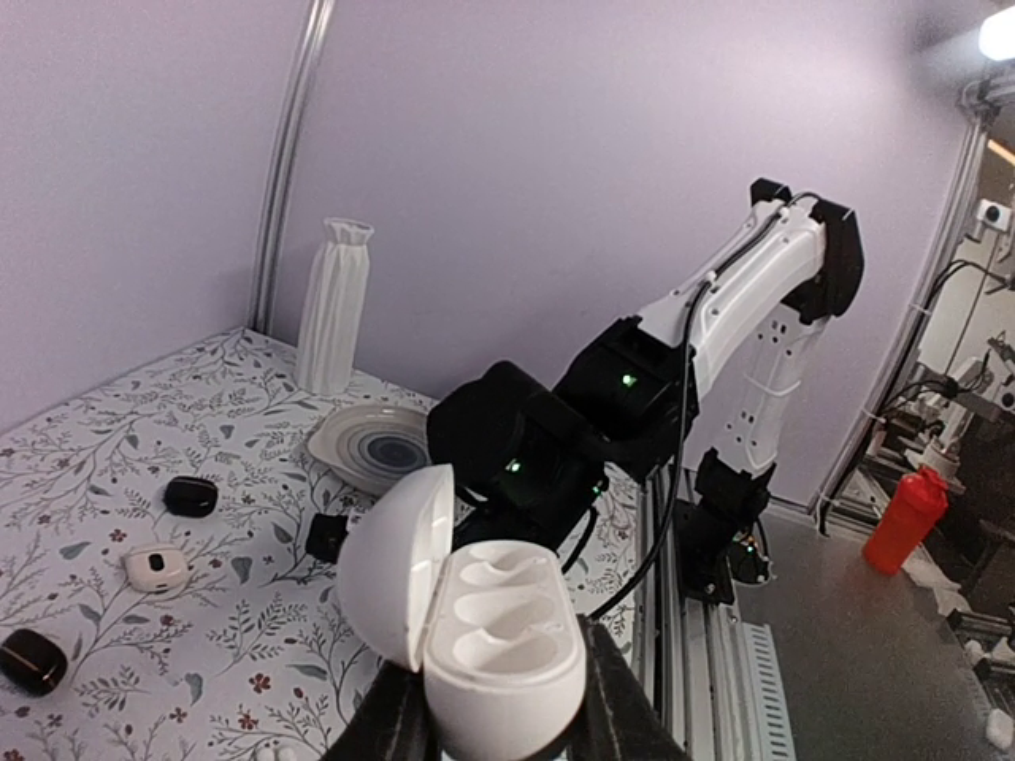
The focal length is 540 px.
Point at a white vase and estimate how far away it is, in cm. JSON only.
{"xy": [337, 289], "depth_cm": 67.8}
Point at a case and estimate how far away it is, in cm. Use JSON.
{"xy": [481, 617], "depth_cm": 7.8}
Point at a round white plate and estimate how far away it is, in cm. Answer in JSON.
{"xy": [371, 444], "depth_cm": 64.1}
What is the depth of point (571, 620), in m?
0.076
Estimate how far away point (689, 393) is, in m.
0.325
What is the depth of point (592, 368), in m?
0.346
